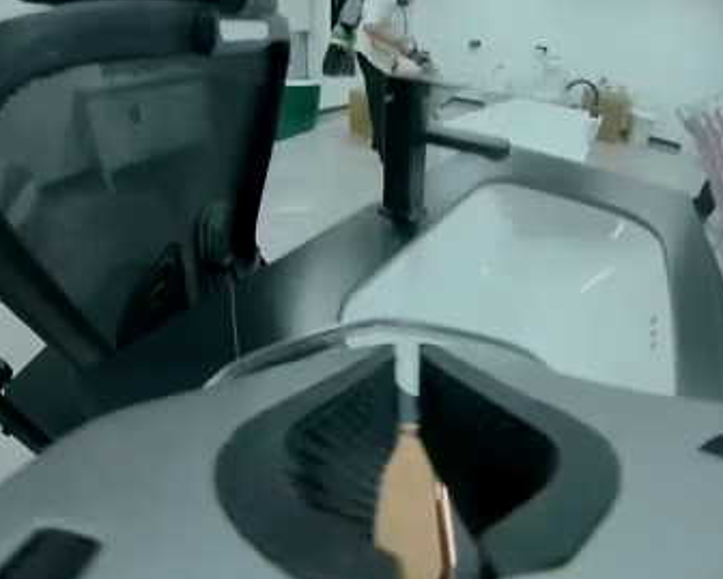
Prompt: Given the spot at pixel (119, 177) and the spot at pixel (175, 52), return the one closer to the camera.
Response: the spot at pixel (175, 52)

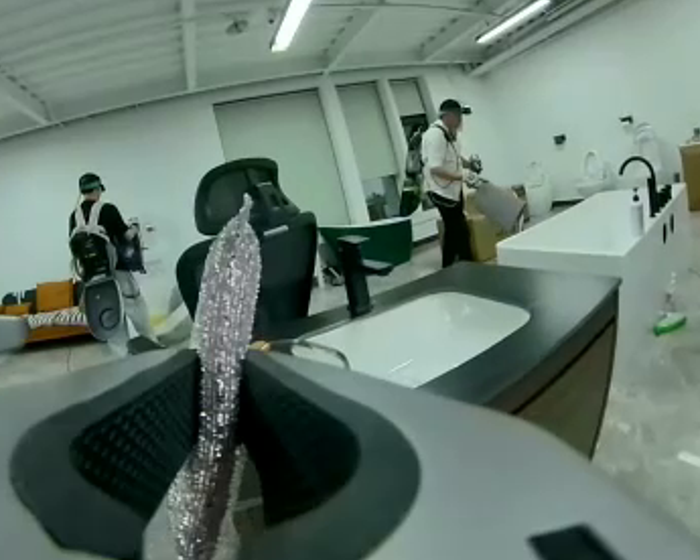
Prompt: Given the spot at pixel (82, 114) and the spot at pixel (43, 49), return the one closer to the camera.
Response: the spot at pixel (43, 49)

